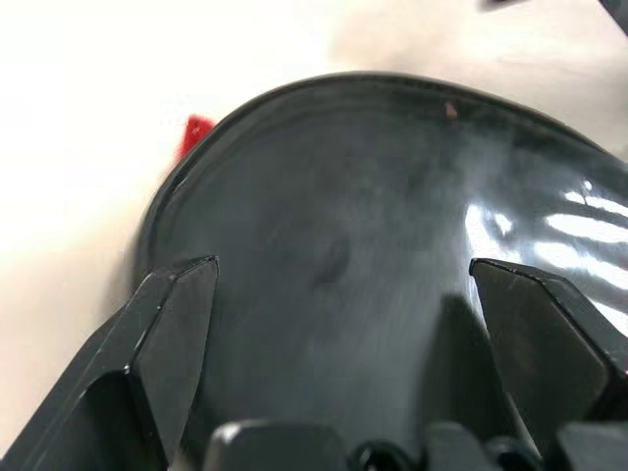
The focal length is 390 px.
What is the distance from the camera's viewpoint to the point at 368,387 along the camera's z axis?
0.094 m

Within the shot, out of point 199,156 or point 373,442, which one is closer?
point 373,442

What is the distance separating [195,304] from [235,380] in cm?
2.3

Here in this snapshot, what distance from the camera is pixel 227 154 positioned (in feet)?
0.427

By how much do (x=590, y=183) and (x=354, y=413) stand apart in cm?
12.6

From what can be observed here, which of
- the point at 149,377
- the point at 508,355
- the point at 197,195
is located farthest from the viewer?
the point at 197,195

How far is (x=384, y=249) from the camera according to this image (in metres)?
0.119

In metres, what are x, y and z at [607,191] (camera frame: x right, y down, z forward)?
(0.109, -0.017, 0.143)

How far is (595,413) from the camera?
0.060 m

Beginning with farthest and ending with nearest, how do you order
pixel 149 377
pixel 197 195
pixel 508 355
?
1. pixel 197 195
2. pixel 508 355
3. pixel 149 377

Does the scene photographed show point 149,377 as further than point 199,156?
No

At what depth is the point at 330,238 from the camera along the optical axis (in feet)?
0.389

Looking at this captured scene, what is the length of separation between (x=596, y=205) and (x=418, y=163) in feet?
0.218

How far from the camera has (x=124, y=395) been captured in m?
0.058

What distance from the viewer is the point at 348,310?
0.348ft

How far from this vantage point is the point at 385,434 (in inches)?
3.40

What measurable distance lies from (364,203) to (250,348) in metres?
0.060

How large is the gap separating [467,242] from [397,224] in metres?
0.023

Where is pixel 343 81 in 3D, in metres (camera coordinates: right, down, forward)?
(0.012, -0.063, 0.157)

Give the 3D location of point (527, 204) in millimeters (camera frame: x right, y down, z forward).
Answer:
(76, -12, 138)

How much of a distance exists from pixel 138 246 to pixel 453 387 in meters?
0.092

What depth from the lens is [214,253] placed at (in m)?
0.110
